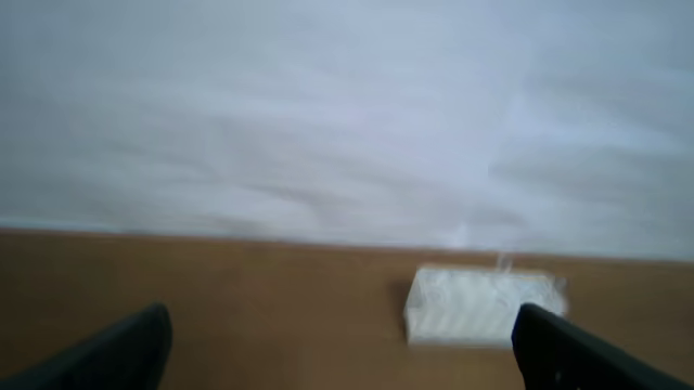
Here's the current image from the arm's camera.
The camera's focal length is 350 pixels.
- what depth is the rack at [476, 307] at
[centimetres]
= 42.3
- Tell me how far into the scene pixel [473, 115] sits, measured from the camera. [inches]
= 18.5
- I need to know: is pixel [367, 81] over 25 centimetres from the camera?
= Yes.
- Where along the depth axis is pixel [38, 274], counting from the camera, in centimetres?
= 49.8
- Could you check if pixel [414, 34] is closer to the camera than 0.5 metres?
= Yes.
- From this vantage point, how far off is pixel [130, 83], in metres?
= 0.439
